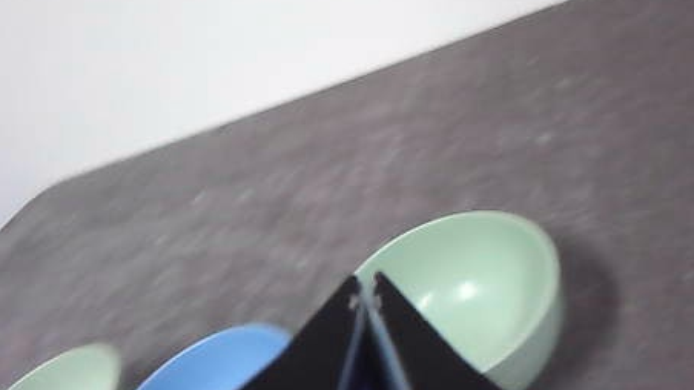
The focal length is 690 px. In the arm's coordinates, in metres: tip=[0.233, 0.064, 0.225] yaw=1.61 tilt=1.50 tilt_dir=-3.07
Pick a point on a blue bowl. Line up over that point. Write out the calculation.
Blue bowl: at (223, 361)
Going straight down, the gripper lands: below the image
Error right in the image ≈ -0.175 m
Error up in the image ≈ 0.238 m
Image right, in the arm's axes = (cos(yaw), sin(yaw)) = (cos(1.61), sin(1.61)) = (-0.039, 0.999)
Image up, in the arm's axes = (-sin(yaw), cos(yaw)) = (-0.999, -0.039)
Move = error right × image right + error up × image up = -0.175 × (-0.039, 0.999) + 0.238 × (-0.999, -0.039) = (-0.231, -0.184) m
New position = tip + move = (0.233, 0.064) + (-0.231, -0.184) = (0.002, -0.120) m
Distance to move = √((-0.231)² + (-0.184)²) = 0.295 m
Lined up to begin with (within 0.02 m)? 0.295 ≥ 0.02, so no
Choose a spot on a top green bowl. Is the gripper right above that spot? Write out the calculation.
Top green bowl: at (479, 272)
Going straight down, the gripper lands: below the image
Error right in the image ≈ 0.000 m
Error up in the image ≈ 0.246 m
Image right, in the arm's axes = (cos(yaw), sin(yaw)) = (cos(1.61), sin(1.61)) = (-0.039, 0.999)
Image up, in the arm's axes = (-sin(yaw), cos(yaw)) = (-0.999, -0.039)
Move = error right × image right + error up × image up = 0.000 × (-0.039, 0.999) + 0.246 × (-0.999, -0.039) = (-0.246, -0.010) m
New position = tip + move = (0.233, 0.064) + (-0.246, -0.010) = (-0.013, 0.054) m
Distance to move = √((-0.246)² + (-0.010)²) = 0.246 m
Lined up (within 0.02 m)? 0.246 ≥ 0.02, so no
